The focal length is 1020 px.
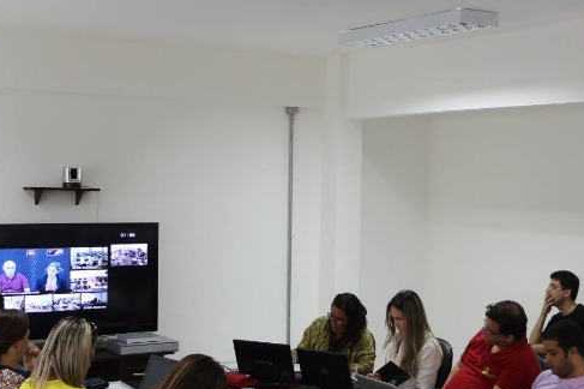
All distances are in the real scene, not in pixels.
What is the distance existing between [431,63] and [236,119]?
5.38ft

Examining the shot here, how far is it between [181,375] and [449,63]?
4.25 m

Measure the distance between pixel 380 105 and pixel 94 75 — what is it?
7.10 feet

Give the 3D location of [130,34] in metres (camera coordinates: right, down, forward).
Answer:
(-1.13, -1.12, 7.25)

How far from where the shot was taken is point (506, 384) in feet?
17.5

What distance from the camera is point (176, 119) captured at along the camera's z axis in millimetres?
7905

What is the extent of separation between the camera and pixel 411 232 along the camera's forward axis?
872 cm

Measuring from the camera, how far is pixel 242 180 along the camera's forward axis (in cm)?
821

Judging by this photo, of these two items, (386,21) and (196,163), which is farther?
(196,163)

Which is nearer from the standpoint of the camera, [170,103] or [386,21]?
[386,21]

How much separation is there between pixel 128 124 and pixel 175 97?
411 mm

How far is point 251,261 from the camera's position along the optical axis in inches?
325

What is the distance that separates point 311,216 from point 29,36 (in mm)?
2696

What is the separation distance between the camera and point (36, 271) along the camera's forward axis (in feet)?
23.3

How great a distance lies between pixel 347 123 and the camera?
8.28 metres

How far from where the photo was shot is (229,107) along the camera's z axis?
8.12m

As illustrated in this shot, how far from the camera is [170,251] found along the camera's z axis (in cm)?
791

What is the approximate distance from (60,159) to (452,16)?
3136 millimetres

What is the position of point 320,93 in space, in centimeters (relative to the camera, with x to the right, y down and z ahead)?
(23, -82, 839)

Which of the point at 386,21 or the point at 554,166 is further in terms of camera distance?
the point at 554,166

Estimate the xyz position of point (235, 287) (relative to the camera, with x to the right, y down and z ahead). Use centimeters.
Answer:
(-45, 75, 820)
